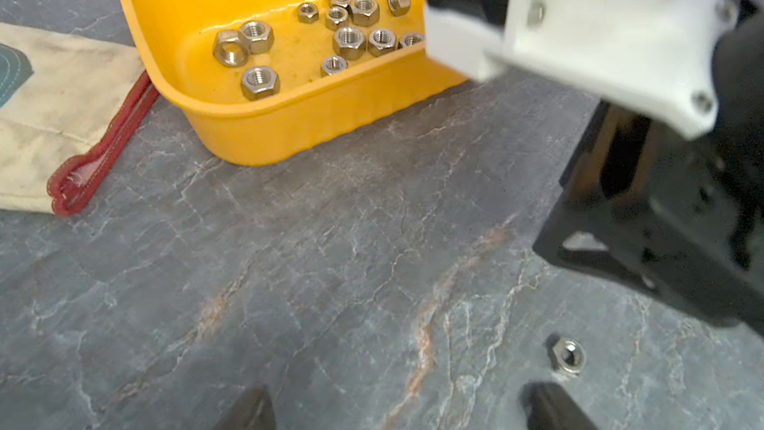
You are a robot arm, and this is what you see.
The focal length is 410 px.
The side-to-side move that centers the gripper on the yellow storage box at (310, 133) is 5.3 cm left.
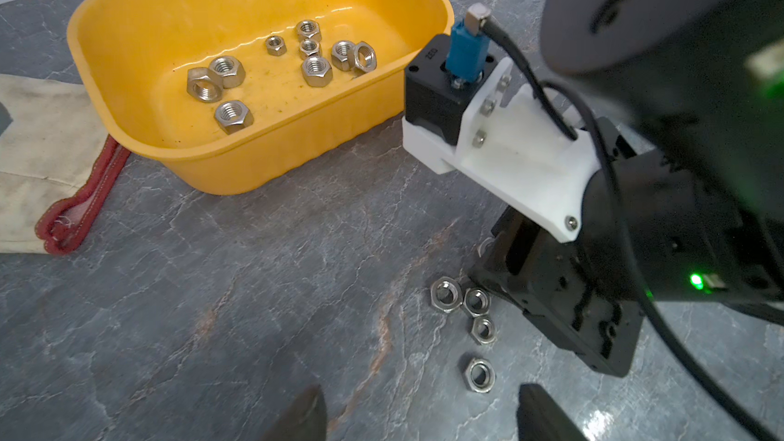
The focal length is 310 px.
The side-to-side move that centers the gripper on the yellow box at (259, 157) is 10.3 cm left.
